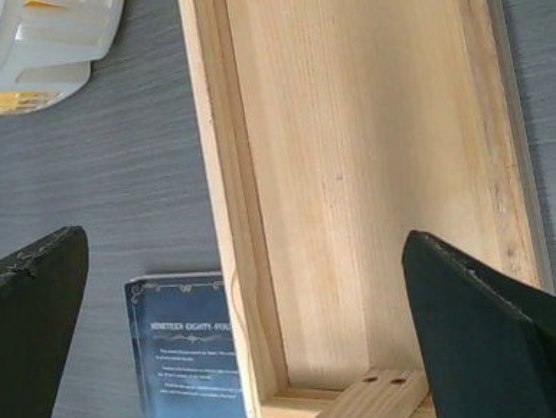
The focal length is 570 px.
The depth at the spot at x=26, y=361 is 4.4 in.
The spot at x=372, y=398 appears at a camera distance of 15.8 in.
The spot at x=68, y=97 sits 24.8 in from the camera.
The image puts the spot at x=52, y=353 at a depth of 4.9 in.
